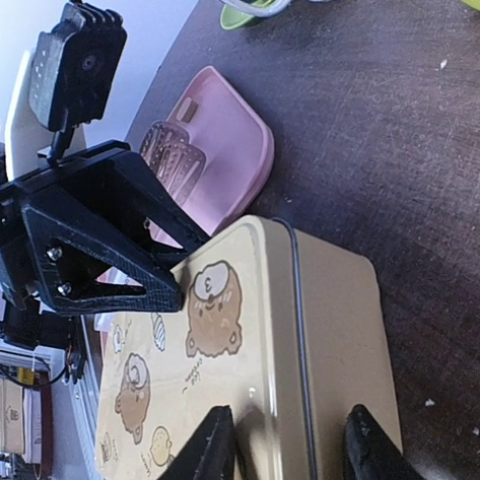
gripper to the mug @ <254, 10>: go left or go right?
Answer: Hmm, left.
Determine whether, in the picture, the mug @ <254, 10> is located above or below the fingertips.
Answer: The mug @ <254, 10> appears above the fingertips in the picture.
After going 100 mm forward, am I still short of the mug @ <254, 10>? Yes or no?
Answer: yes
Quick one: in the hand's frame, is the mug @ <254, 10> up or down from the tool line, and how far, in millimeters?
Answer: Approximately 157 mm up.
